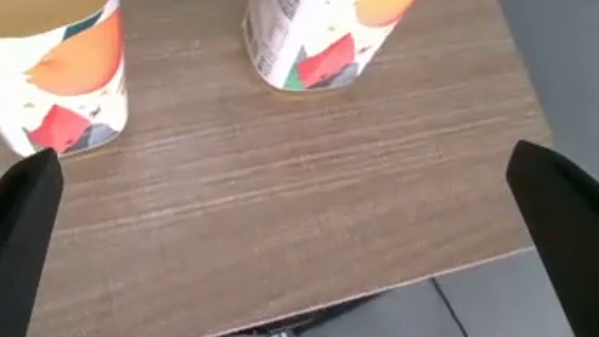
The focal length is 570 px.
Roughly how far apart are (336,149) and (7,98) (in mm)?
180

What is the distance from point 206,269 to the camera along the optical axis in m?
0.29

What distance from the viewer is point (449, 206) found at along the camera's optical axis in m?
0.34

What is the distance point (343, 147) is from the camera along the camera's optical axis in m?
0.33

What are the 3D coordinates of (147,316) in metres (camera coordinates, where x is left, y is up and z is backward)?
(0.074, -0.072, -0.268)

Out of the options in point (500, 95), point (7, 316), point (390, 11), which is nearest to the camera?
point (7, 316)

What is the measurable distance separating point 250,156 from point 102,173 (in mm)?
80

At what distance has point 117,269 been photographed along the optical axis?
0.27m

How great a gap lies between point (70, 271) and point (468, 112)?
24.5 centimetres

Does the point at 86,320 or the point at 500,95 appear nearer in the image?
the point at 86,320

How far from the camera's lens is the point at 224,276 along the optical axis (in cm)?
28.6

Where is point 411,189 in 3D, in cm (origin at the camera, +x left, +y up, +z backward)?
(-6.2, -1.2, -33.2)

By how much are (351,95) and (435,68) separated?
58mm

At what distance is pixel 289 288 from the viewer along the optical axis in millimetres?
292

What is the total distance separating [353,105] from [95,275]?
0.17 meters

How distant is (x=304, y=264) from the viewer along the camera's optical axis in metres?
0.30

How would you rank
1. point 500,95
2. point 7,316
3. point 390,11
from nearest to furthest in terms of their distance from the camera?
point 7,316 < point 390,11 < point 500,95

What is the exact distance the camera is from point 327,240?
1.012 feet

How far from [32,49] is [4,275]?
0.375 ft

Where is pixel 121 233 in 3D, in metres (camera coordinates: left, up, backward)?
(0.090, -0.033, -0.280)

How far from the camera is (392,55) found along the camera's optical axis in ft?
1.16

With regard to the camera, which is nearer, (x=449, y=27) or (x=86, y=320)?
(x=86, y=320)
